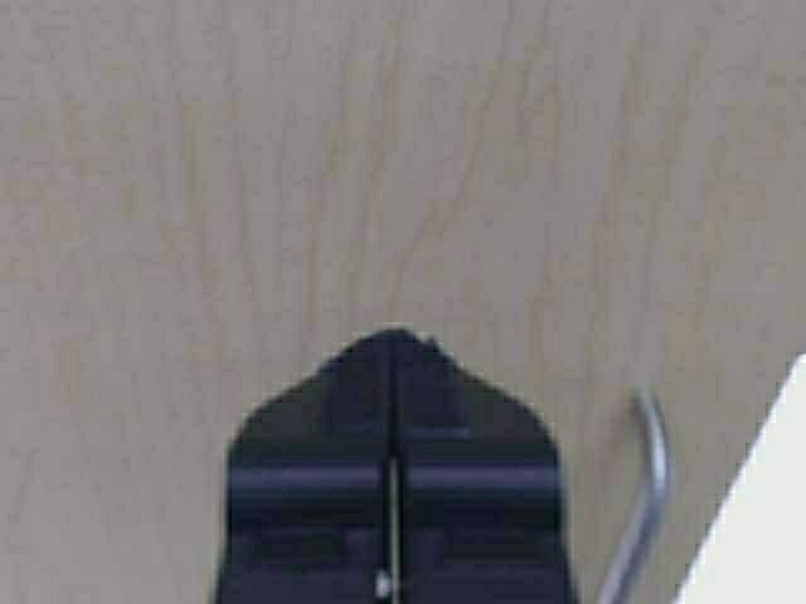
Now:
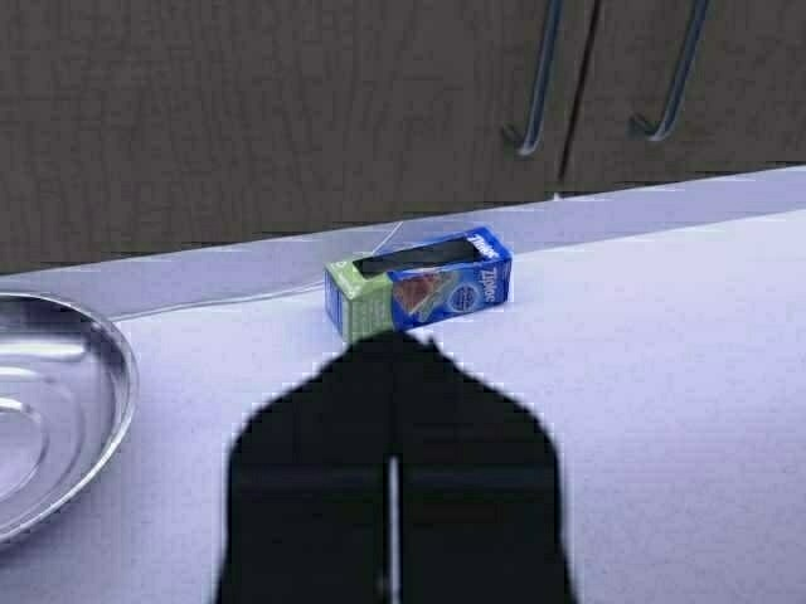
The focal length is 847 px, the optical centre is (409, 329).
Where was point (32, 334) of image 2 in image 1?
out of view
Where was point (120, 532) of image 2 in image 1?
out of view
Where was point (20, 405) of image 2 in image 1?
out of view
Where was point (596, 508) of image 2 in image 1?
out of view
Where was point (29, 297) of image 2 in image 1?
out of view
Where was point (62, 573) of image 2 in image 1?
out of view
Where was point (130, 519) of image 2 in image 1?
out of view
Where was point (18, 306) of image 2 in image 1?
out of view
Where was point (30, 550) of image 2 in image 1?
out of view
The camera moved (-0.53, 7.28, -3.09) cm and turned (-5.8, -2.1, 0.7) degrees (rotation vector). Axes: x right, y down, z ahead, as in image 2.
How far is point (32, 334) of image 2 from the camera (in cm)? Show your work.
In image 1: out of view, so can't triangulate
Estimated depth ~ 69.4 cm
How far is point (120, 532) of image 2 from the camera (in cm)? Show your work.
In image 1: out of view, so can't triangulate
Estimated depth ~ 62.6 cm
